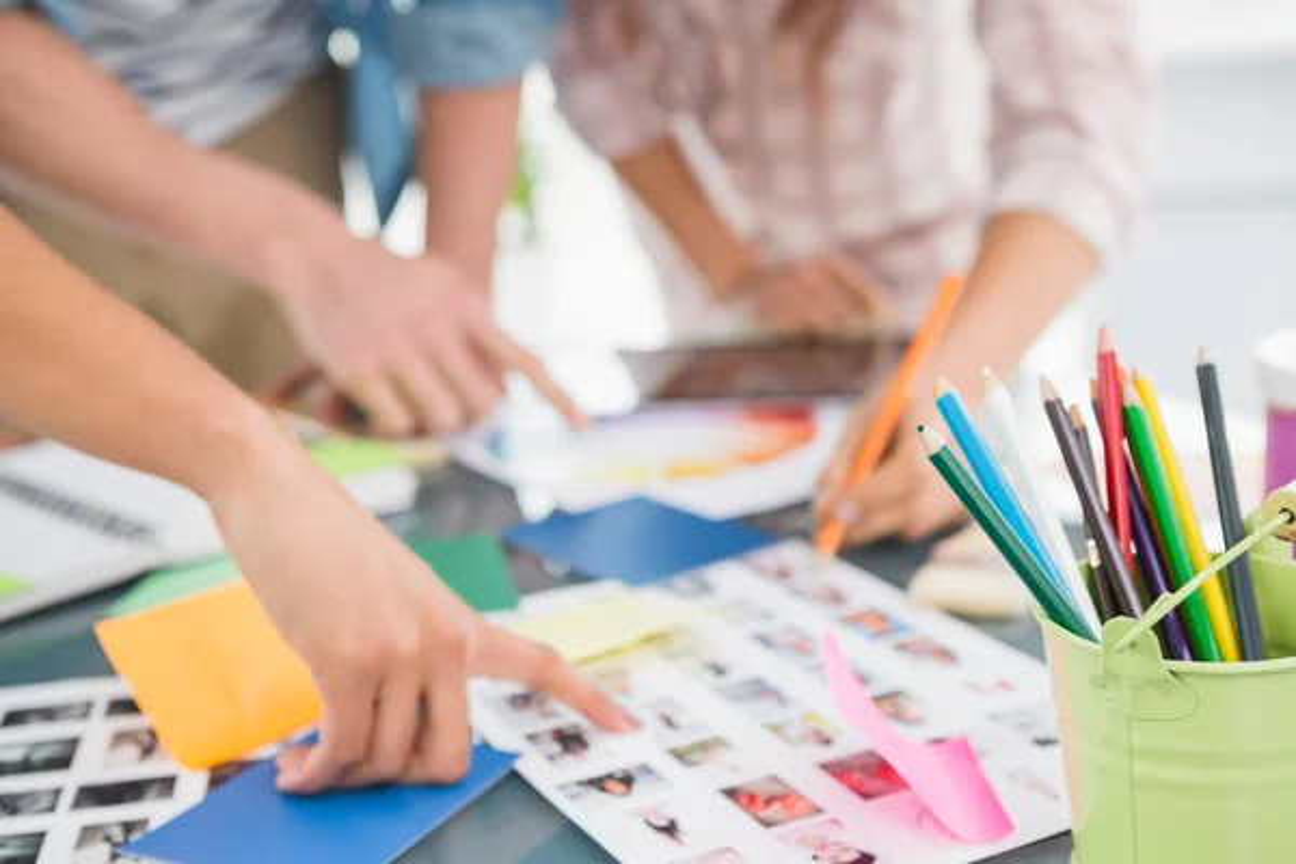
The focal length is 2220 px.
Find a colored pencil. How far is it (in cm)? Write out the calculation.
Position in the image: (1230, 510)
Edges: (1204, 348), (1256, 659)
Apparent size = √((1256 − 1204)² + (659 − 348)²) = 315 px
True size ≈ 10.8 cm
Depth = focal length × true size ÷ apparent size = 2220 × 10.8 ÷ 315 = 76.1 cm
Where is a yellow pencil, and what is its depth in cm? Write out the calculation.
Position in the image: (1191, 525)
Edges: (1137, 370), (1234, 662)
Apparent size = √((1234 − 1137)² + (662 − 370)²) = 308 px
True size ≈ 10.1 cm
Depth = focal length × true size ÷ apparent size = 2220 × 10.1 ÷ 308 = 72.8 cm
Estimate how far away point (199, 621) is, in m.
0.958
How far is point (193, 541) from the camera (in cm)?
105.9
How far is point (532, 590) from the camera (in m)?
1.020
